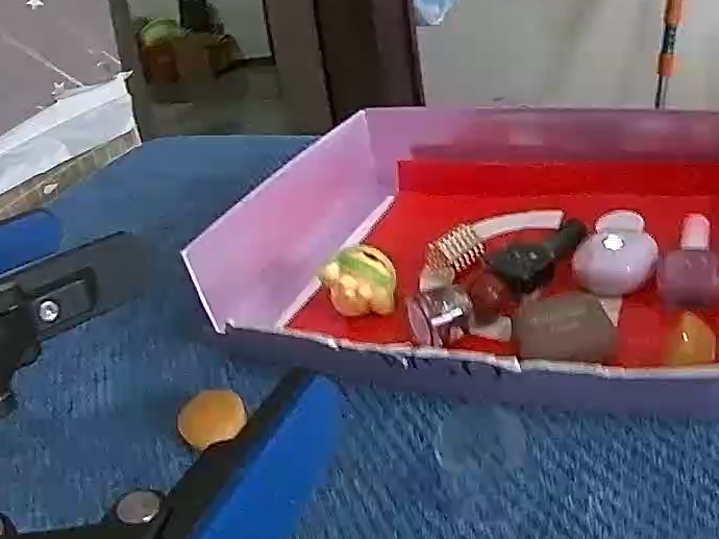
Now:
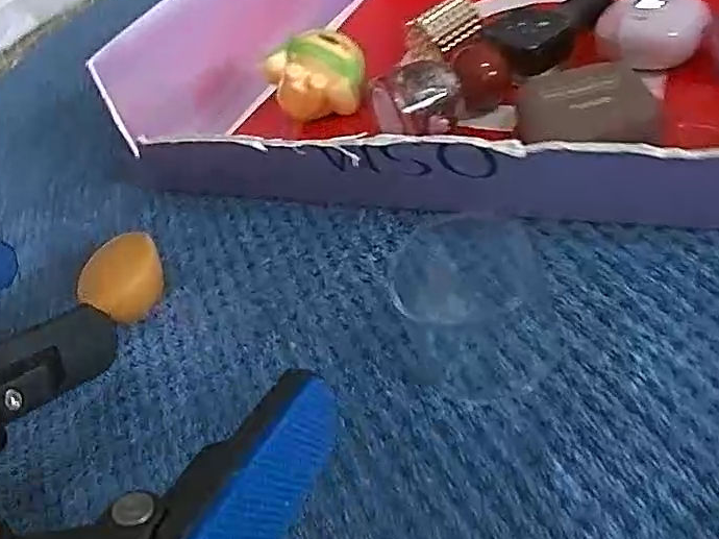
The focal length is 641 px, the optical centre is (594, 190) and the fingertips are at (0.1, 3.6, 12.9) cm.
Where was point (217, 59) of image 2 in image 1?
[276, 254]
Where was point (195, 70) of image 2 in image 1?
[259, 262]
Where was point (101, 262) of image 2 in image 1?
[199, 410]
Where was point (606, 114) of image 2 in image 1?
[577, 337]
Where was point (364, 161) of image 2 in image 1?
[410, 365]
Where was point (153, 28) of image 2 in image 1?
[229, 228]
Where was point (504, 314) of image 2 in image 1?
[504, 470]
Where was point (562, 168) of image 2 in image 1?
[544, 379]
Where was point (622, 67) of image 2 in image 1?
[589, 297]
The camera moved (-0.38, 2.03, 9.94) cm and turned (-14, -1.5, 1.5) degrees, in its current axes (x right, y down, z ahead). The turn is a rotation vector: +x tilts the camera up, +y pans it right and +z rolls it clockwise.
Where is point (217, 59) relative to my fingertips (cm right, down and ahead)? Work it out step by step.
Same point in image 1: (276, 254)
Lens distortion: too large to triangulate
Depth ≈ 28.2 cm
Right of the camera ≈ -19.3 cm
Down from the camera ≈ -6.7 cm
Offset = (right, down, depth) − fingertips = (-19.3, -6.7, 28.2) − (0.1, 3.6, 12.9) = (-19.4, -10.3, 15.3) cm
Is that point where the fingertips would close? no
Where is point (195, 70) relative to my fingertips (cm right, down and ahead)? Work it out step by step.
Same point in image 1: (259, 262)
Lens distortion: too large to triangulate
Depth ≈ 26.8 cm
Right of the camera ≈ -19.8 cm
Down from the camera ≈ -5.9 cm
Offset = (right, down, depth) − fingertips = (-19.8, -5.9, 26.8) − (0.1, 3.6, 12.9) = (-19.9, -9.5, 13.9) cm
Is that point where the fingertips would close? no
